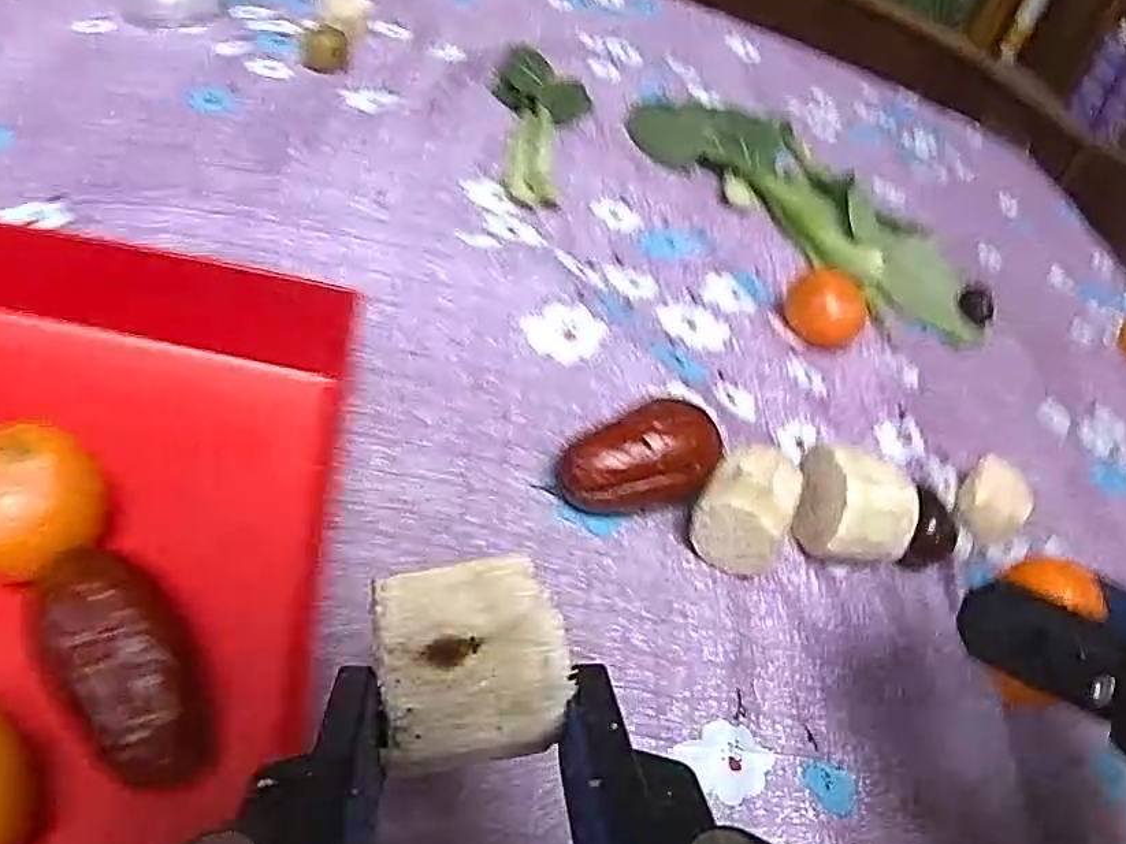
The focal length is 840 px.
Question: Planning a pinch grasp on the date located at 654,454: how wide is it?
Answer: Roughly 0.027 metres

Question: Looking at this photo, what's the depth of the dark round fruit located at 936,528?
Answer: Roughly 0.242 metres

